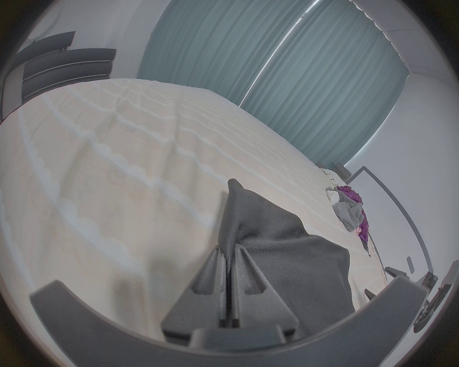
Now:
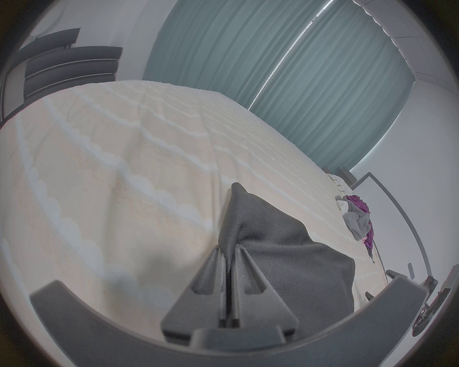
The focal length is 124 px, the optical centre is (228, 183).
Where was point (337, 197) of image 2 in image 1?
[328, 188]
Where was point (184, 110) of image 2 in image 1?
[162, 101]
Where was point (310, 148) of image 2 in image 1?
[303, 144]
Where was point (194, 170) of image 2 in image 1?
[153, 143]
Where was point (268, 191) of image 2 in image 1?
[233, 168]
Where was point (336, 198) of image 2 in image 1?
[326, 189]
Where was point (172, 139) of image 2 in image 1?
[140, 121]
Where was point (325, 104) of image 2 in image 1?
[317, 99]
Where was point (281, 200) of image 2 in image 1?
[249, 178]
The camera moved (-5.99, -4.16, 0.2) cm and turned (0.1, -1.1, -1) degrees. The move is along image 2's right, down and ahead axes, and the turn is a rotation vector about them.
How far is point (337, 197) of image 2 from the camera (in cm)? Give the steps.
In image 1: (328, 188)
Lens distortion: too large to triangulate
Estimated depth ≈ 59.7 cm
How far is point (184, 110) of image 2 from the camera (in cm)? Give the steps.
In image 1: (162, 101)
Lens distortion: too large to triangulate
Estimated depth ≈ 27.6 cm
